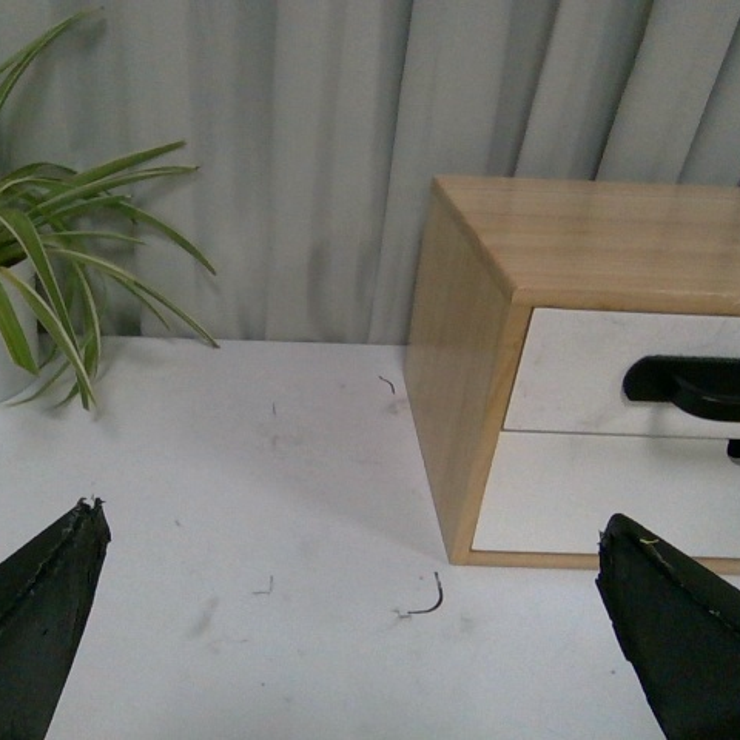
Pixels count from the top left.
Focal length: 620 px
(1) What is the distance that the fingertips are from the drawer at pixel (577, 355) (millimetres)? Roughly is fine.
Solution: 282
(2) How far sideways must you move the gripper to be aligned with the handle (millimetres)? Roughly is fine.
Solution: right by 224
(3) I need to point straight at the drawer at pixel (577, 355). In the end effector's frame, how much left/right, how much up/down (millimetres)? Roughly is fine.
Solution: right by 151, then down by 88
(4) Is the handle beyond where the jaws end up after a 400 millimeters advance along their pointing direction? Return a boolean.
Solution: false
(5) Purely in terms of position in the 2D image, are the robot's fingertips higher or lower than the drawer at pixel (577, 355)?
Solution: lower
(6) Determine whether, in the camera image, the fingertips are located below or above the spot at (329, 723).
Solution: above
